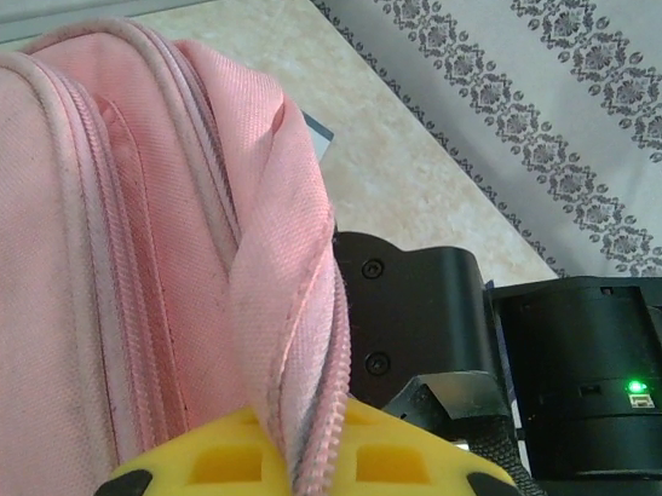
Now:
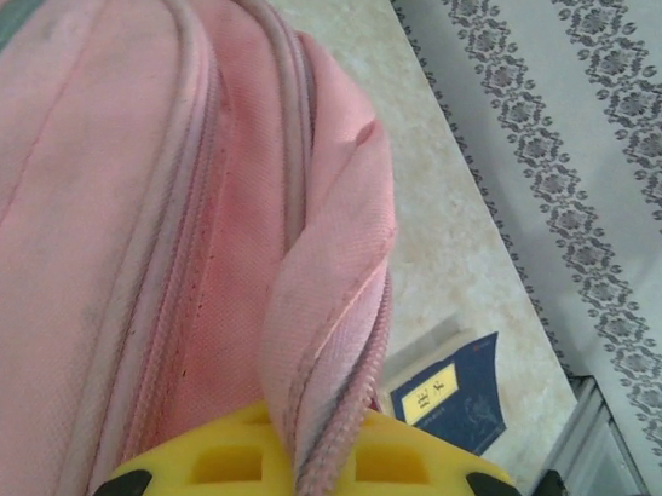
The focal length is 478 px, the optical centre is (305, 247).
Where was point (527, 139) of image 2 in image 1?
[477, 89]
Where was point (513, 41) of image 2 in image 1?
[435, 0]
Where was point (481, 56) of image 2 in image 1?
[410, 23]
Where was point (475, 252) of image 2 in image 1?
[455, 210]
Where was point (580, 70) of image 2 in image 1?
[506, 8]
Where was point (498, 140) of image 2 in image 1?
[451, 98]
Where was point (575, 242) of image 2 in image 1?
[555, 174]
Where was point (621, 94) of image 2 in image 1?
[551, 19]
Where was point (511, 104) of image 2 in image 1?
[452, 60]
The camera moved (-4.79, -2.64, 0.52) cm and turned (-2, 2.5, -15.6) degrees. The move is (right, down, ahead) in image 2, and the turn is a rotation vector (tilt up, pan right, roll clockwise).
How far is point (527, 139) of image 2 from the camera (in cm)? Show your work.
Match in image 1: (477, 89)
Lens distortion: small
Corrected for the turn = (477, 89) rotated by (2, -2.5, 15.6) degrees = (494, 122)
Parallax in x = 494 - 527 = -33 px
Pixels from centre = 494 - 305 = 189 px
Depth = (focal length · move right - pixels from centre · move ahead) / parallax = (478 · (-4.79) - 189 · 0.52) / (-33) = (-2289.62 - 98.28) / (-33) = -2387.9 / (-33) = 72.4 cm
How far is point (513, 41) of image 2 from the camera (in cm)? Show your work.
Match in image 1: (435, 0)
Lens distortion: small
Corrected for the turn = (435, 0) rotated by (2, -2.5, 15.6) degrees = (479, 24)
Parallax in x = 479 - 513 = -34 px
Pixels from centre = 479 - 305 = 174 px
Depth = (focal length · move right - pixels from centre · move ahead) / parallax = (478 · (-4.79) - 174 · 0.52) / (-34) = (-2289.62 - 90.48) / (-34) = -2380.1 / (-34) = 70.0 cm
